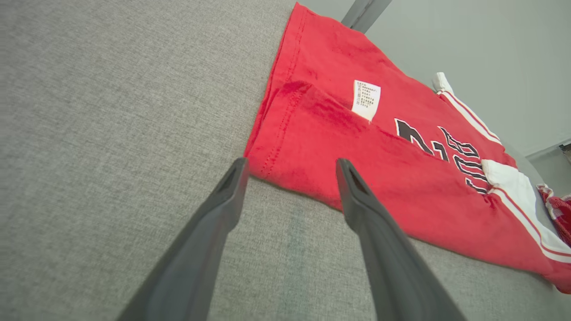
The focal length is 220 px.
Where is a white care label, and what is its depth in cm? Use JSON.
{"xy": [366, 90], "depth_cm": 18.6}
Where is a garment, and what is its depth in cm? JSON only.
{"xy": [345, 109], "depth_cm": 17.9}
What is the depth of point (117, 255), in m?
0.10
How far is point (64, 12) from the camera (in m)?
0.14
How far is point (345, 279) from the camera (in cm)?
13.6
